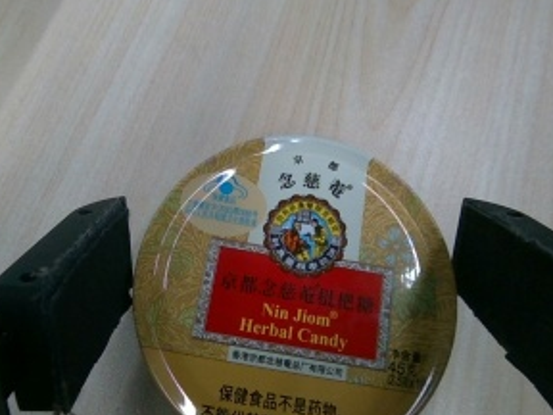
estimated depth of the red label located at (273, 306) (metres)	0.09
the red label located at (273, 306) measured length (metres)	0.04
